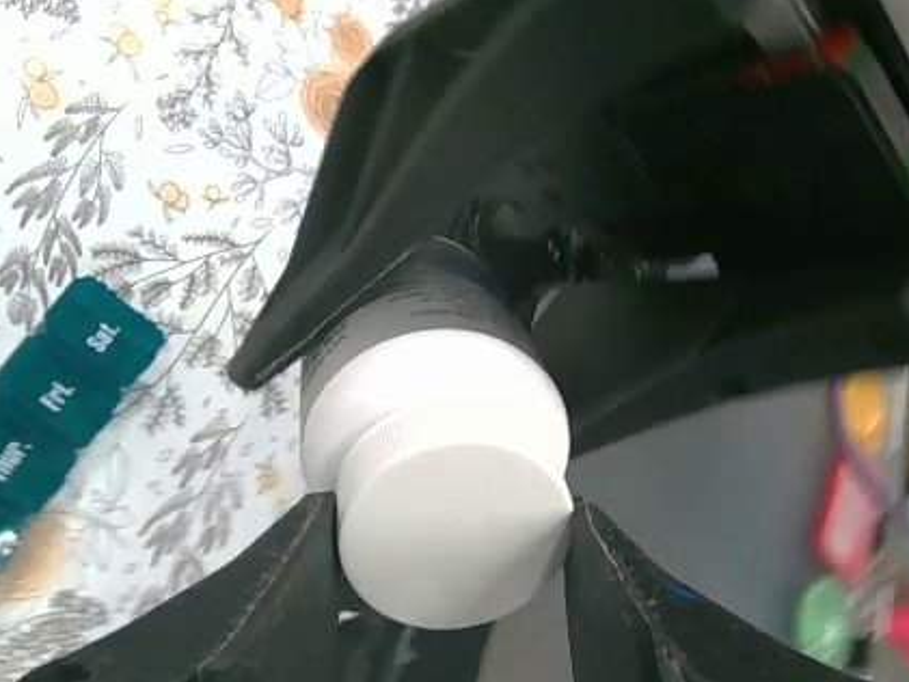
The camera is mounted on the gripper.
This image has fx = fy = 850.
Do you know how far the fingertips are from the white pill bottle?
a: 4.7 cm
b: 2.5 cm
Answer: b
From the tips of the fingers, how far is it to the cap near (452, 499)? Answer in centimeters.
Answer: 1.7 cm.
